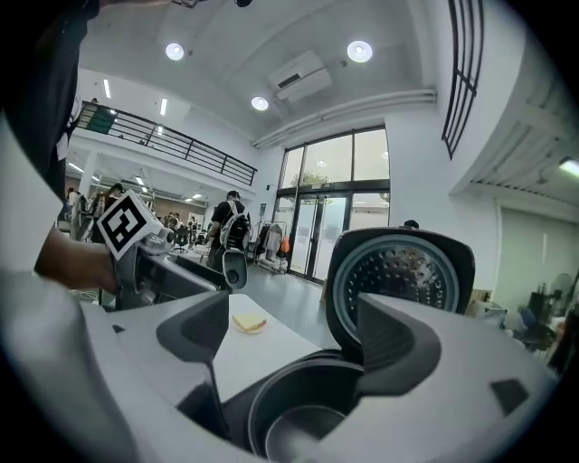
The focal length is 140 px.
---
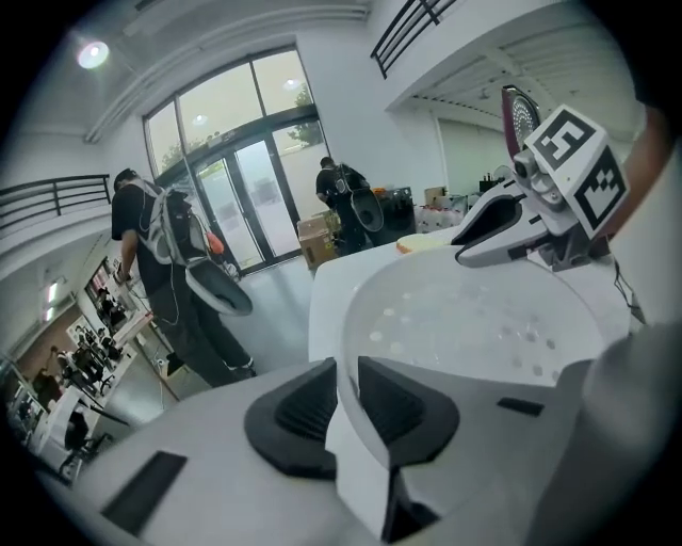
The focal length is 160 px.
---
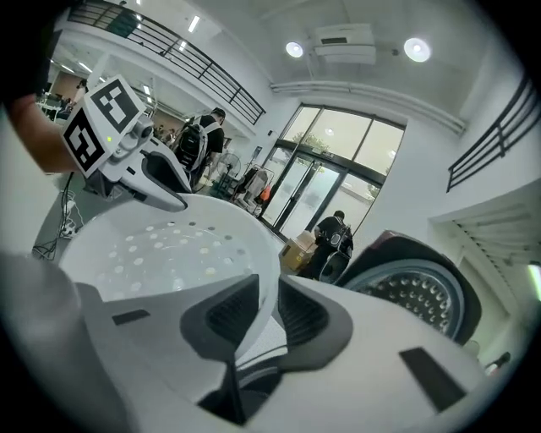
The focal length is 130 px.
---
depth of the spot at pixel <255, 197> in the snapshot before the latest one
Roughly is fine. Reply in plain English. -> The depth is 2.6 m.
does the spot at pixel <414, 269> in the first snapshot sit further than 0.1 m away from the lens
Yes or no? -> Yes
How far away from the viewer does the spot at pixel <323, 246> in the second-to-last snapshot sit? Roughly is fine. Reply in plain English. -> Estimated at 2.4 m.
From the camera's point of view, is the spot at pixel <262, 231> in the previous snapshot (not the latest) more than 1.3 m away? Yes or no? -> Yes
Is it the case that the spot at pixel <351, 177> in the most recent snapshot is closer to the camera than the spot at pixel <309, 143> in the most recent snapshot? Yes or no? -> Yes
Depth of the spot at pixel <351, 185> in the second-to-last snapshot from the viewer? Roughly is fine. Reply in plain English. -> About 1.6 m from the camera.
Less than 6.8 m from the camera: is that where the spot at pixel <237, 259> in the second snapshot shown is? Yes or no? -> Yes
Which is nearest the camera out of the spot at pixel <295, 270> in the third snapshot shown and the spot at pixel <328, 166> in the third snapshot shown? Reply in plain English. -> That would be the spot at pixel <295, 270> in the third snapshot shown.
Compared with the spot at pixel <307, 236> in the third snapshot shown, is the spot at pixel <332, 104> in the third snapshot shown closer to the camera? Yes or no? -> No
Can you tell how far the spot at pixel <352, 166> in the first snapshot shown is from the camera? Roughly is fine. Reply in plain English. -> The camera is 3.2 m from the spot at pixel <352, 166> in the first snapshot shown.
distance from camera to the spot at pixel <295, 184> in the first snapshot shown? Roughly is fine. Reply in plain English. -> I'd say 4.4 m.
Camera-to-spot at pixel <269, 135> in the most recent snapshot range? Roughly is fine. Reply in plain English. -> I'd estimate 4.0 m.
